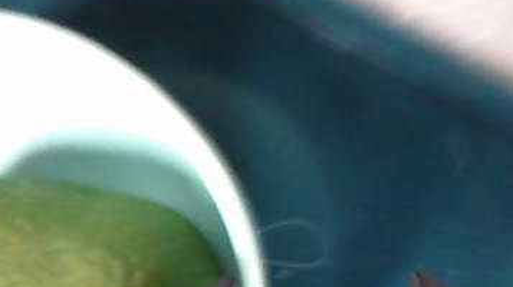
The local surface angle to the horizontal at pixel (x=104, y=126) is 30 deg.
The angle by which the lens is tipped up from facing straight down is 12 deg.
